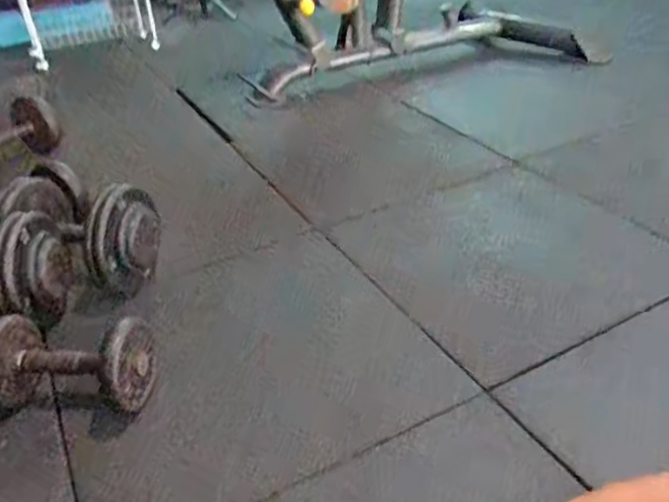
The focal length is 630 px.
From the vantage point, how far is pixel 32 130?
57.01 inches

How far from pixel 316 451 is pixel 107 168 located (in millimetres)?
1711

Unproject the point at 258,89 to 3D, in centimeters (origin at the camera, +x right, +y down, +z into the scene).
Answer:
(-18.8, -40.3, 156.2)

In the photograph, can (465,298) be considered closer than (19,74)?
Yes

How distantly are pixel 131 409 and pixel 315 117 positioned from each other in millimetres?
1019

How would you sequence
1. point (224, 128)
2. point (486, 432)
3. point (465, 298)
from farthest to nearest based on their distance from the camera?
point (224, 128) → point (465, 298) → point (486, 432)

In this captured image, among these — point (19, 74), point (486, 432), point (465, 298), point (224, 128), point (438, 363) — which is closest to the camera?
point (486, 432)

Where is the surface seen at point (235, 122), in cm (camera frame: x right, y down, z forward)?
(-24.5, -31.9, 155.7)

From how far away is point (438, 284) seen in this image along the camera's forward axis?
1164 millimetres

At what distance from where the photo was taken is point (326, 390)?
0.83 meters

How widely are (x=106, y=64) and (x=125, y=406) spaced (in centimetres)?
157.3

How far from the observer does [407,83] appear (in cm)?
163.9

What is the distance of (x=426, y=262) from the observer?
1150 millimetres

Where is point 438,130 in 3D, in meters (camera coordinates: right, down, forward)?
(0.264, -0.308, 1.577)

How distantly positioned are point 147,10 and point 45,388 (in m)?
1.58

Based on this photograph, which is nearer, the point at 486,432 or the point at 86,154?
the point at 486,432

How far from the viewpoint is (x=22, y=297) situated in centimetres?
91.4

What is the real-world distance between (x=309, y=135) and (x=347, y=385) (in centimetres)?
90.7

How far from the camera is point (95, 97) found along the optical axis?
208.5cm

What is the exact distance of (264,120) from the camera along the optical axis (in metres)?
1.59

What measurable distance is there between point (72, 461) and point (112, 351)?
0.14m

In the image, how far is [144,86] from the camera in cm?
208.0

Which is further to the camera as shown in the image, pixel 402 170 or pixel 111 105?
pixel 111 105
